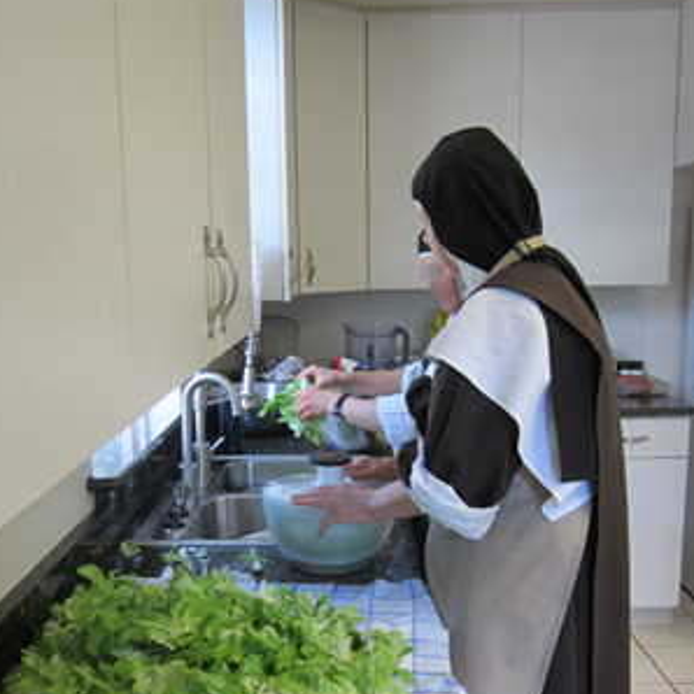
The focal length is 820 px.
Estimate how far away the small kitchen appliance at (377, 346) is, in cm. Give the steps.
Edges: (345, 346), (409, 346)
Real size: about 28.1 cm
Apparent size = 409 - 345 = 64 px
Depth = focal length * real size / apparent size = 820 * 28.1 / 64 = 360.0 cm
